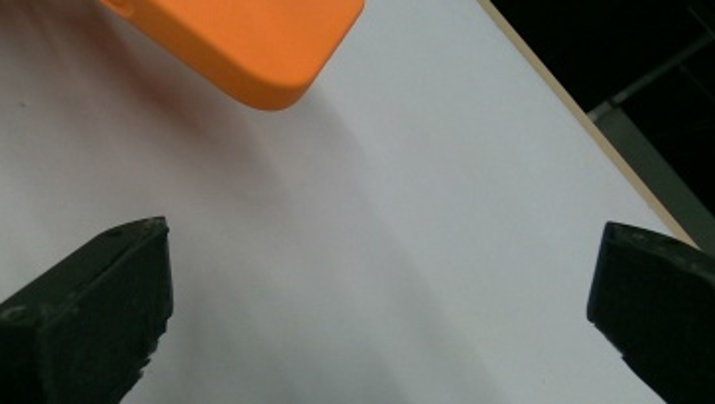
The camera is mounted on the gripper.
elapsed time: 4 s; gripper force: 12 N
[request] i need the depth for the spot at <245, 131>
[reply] Around 17.4 cm.
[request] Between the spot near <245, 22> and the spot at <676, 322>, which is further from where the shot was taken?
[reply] The spot near <245, 22>.
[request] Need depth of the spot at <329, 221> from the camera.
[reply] Around 17.3 cm.
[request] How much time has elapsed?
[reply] 4 seconds
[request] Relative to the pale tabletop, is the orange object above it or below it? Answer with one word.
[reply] Above
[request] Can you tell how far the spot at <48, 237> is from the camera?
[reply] Around 11.7 cm.
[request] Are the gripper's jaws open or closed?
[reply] The gripper's jaws are open.
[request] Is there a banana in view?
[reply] No, there isn't.
